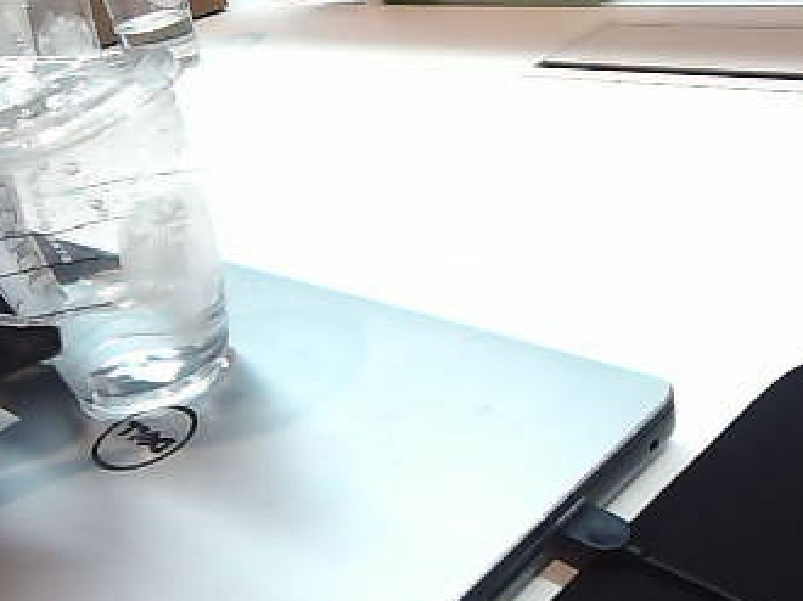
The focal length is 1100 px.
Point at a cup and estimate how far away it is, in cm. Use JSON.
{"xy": [42, 6], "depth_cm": 93.8}
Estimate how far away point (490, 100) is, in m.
0.736
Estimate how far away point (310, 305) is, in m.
0.482
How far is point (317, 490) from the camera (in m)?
0.359
